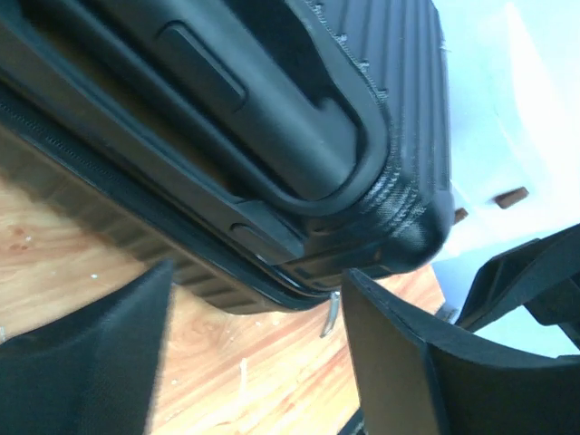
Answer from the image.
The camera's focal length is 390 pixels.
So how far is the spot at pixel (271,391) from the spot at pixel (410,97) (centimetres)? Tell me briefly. My estimate is 28.5 centimeters.
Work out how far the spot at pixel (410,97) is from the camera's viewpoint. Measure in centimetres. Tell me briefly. Estimated at 25.3 centimeters.
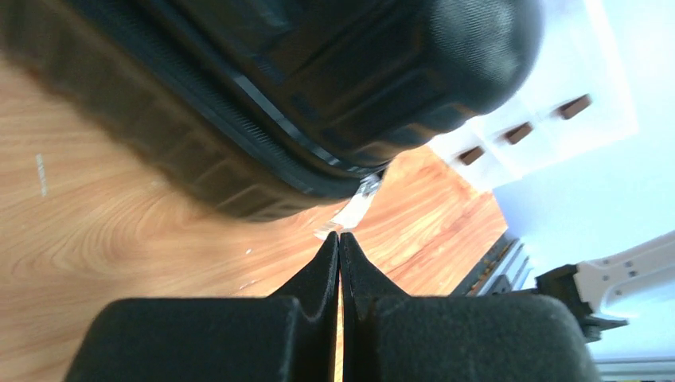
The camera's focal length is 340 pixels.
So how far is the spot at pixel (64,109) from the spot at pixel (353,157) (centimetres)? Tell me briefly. My estimate is 16.7 centimeters.
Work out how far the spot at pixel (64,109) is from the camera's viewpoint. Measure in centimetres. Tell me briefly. Estimated at 19.0 centimeters.
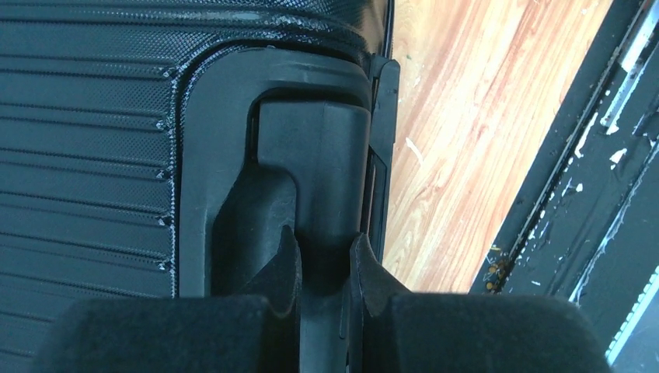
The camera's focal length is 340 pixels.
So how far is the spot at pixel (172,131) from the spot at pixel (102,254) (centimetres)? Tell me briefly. My estimate is 7.9 centimeters.
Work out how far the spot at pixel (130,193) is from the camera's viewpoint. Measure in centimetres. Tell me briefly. Estimated at 16.1 centimeters.
